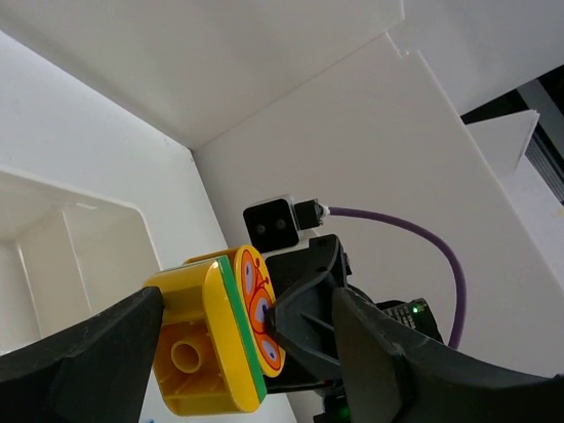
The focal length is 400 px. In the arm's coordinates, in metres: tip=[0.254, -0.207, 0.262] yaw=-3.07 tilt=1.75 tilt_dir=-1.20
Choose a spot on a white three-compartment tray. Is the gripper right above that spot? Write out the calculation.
White three-compartment tray: at (38, 254)
Where the gripper would land: (222, 310)
Error right in the picture ≈ -0.026 m
Error up in the picture ≈ 0.196 m
Picture right, in the arm's axes = (cos(yaw), sin(yaw)) = (cos(-3.07), sin(-3.07)) = (-0.997, -0.072)
Picture up, in the arm's axes = (-sin(yaw), cos(yaw)) = (0.072, -0.997)
Move = error right * picture right + error up * picture up = -0.026 * (-0.997, -0.072) + 0.196 * (0.072, -0.997) = (0.040, -0.194) m
Goal = tip + move = (0.254, -0.207) + (0.040, -0.194) = (0.294, -0.401) m
Distance to move = sqrt(0.040^2 + (-0.194)^2) = 0.198 m
Lined up (within 0.02 m)? 0.198 >= 0.02, so no
